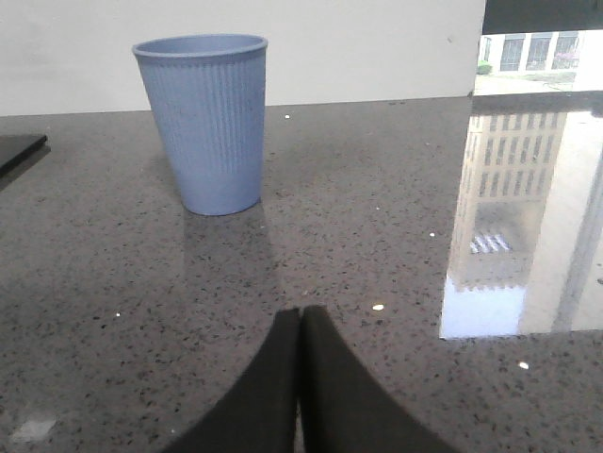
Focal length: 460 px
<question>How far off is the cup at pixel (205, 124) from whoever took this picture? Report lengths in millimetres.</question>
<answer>It's 277 millimeters away.</answer>
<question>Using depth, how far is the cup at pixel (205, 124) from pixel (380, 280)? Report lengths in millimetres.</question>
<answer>Roughly 138 millimeters in a straight line.</answer>
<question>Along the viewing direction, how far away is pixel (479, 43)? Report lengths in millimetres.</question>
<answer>That's 539 millimeters.</answer>
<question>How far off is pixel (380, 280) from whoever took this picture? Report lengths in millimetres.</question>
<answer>Roughly 248 millimeters from the viewpoint.</answer>
